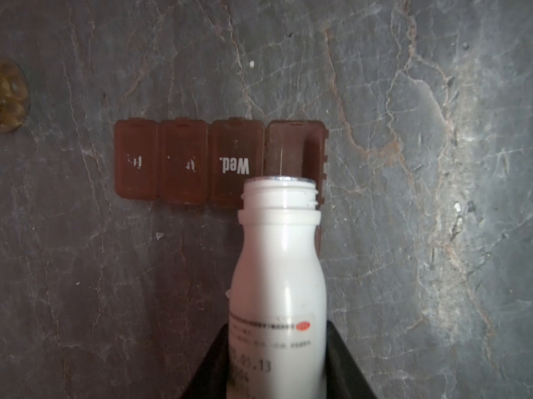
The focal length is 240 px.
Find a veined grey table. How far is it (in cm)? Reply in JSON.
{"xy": [450, 248], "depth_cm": 11.5}
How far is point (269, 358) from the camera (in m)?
0.066
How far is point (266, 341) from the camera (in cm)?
6.7
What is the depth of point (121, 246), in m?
0.160
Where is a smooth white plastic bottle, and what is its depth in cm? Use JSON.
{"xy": [279, 270], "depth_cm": 7.1}
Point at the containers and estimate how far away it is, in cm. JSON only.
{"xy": [182, 161], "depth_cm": 11.9}
